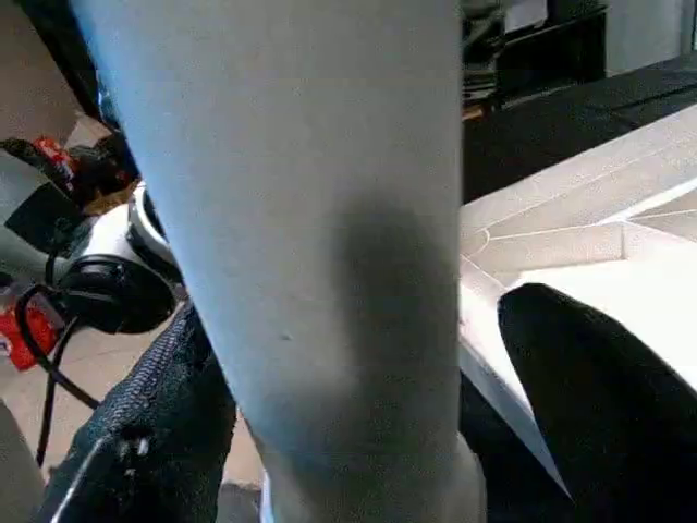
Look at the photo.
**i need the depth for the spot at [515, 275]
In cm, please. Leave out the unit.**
38.3

